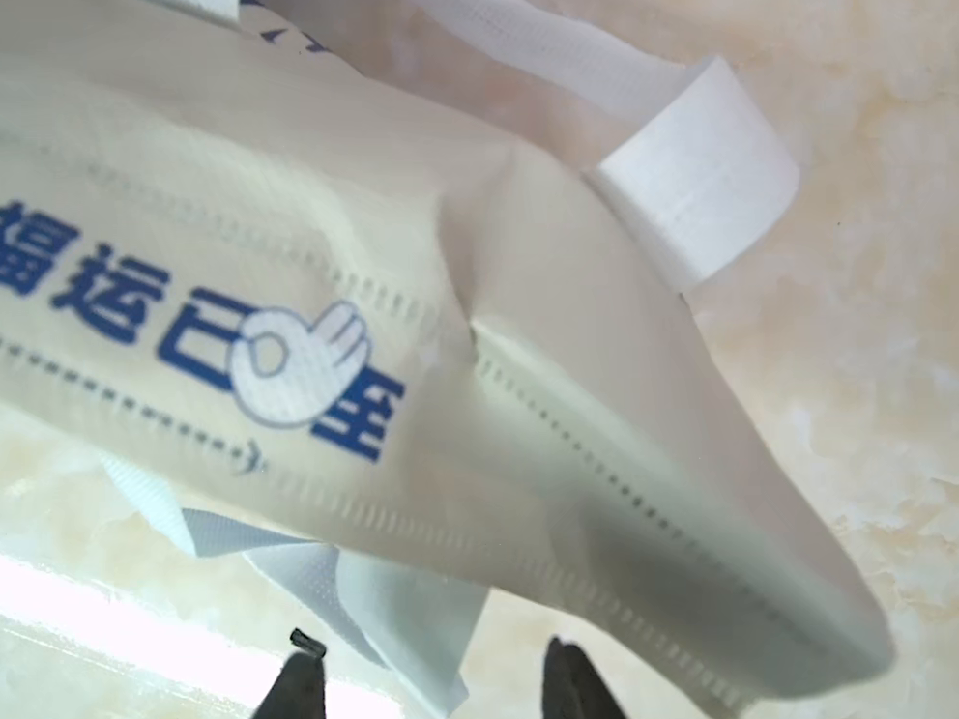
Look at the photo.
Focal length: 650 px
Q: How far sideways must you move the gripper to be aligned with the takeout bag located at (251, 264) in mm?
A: It comes to 23 millimeters to the left.
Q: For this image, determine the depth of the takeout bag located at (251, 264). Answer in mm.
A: It's 80 millimeters away.
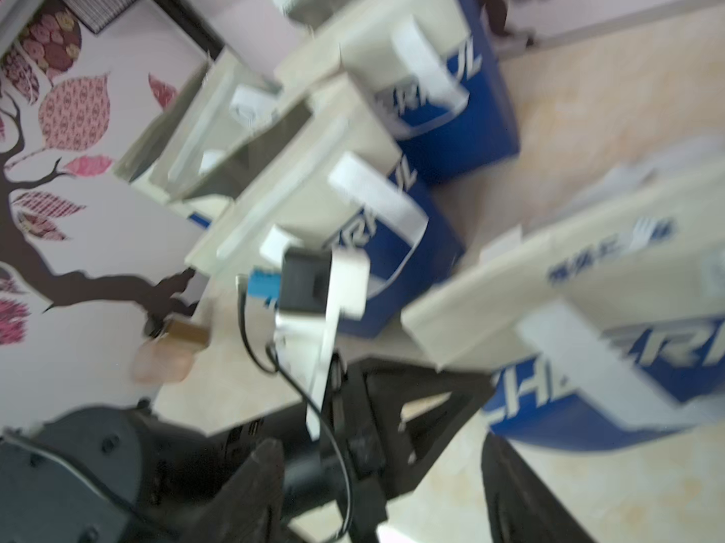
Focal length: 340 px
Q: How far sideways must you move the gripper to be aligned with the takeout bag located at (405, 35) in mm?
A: It comes to 19 millimeters to the right.
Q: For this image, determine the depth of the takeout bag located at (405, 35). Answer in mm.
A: It's 314 millimeters away.
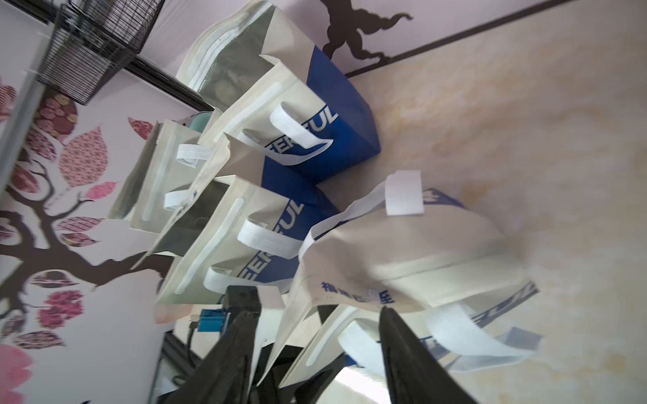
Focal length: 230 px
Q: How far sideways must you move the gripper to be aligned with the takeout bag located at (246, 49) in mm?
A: It comes to 103 millimeters to the left.
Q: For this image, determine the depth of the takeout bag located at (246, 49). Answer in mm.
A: It's 327 millimeters away.
